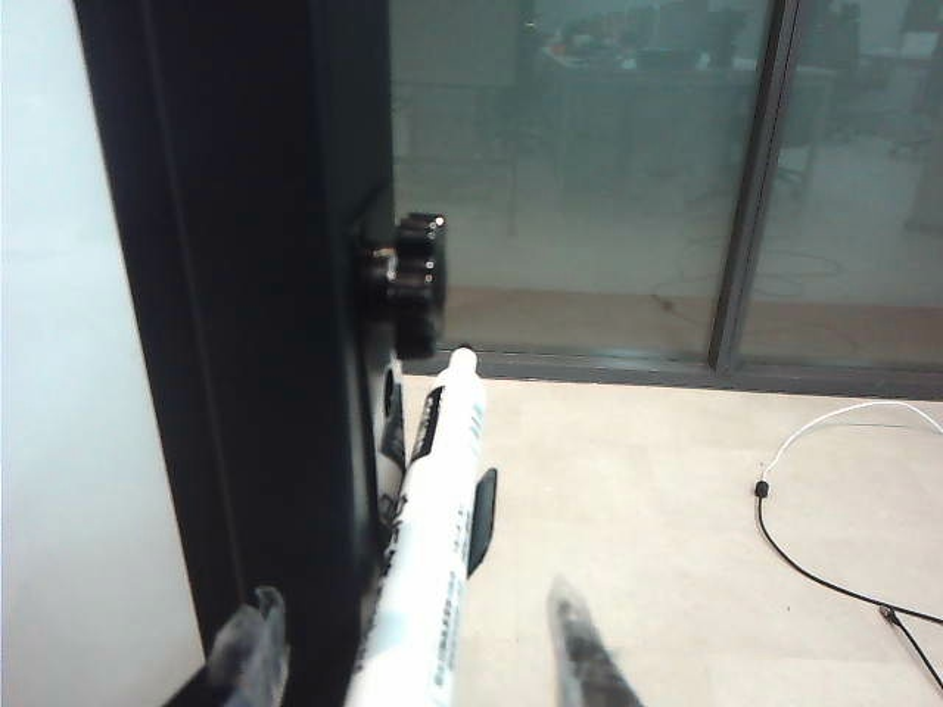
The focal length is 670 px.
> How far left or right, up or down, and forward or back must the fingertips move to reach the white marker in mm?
Head 1 millimeter to the left, 1 millimeter down and 8 millimeters back.
